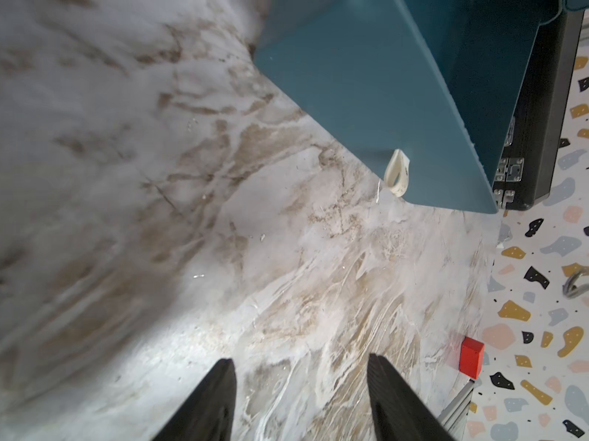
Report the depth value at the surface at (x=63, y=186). 3.2 in
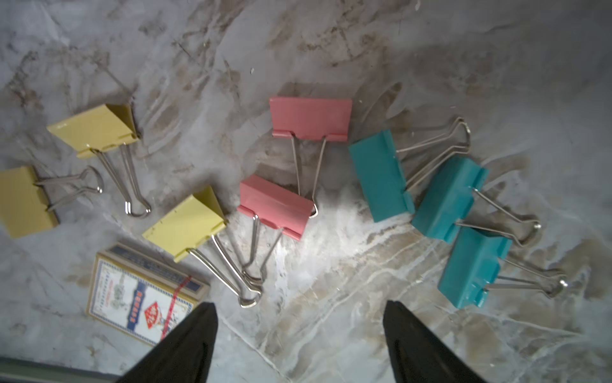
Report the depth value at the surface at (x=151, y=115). 6.3 in
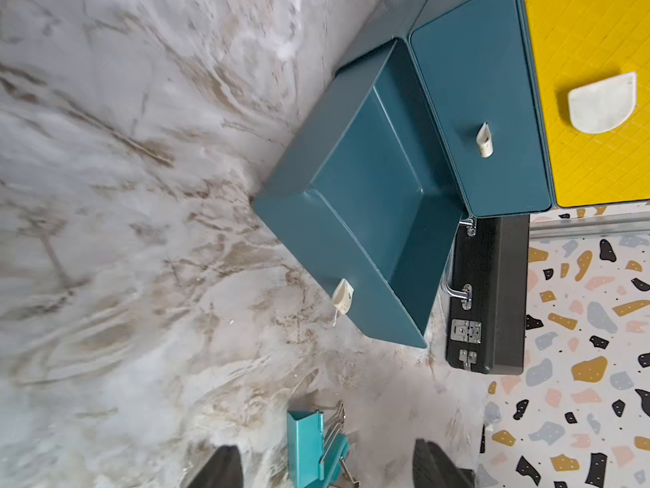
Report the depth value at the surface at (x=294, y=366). 10.4 in
